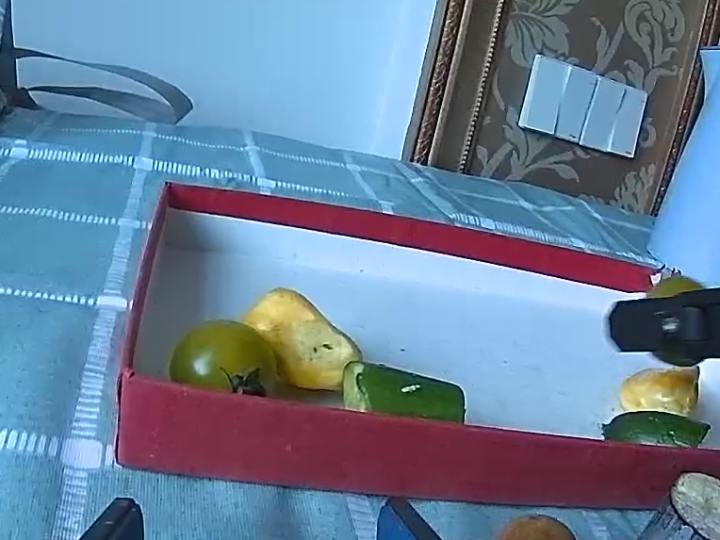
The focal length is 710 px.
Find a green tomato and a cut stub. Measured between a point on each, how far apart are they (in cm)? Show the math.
Green tomato: pixel (230, 357), depth ≈ 22.3 cm
Cut stub: pixel (701, 523), depth ≈ 18.9 cm
Difference across the image ≈ 16.0 cm
Depth difference = 22.3 - 18.9 = 3.4 cm
Straight-line distance = √(difference across the image² + depth difference²) = √(16.0² + 3.4²) = 16.4 cm
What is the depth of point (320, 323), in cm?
24.4
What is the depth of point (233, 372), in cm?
22.1
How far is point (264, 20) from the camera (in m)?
0.70
